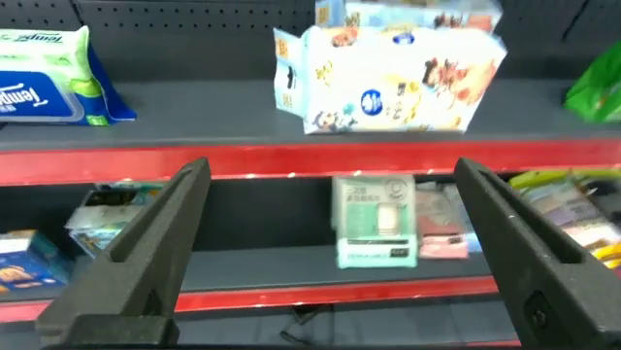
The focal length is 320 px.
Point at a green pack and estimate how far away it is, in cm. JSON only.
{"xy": [374, 215], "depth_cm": 68.9}
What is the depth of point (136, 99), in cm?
41.2
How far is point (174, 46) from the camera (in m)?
0.515
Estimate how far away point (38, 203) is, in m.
0.731
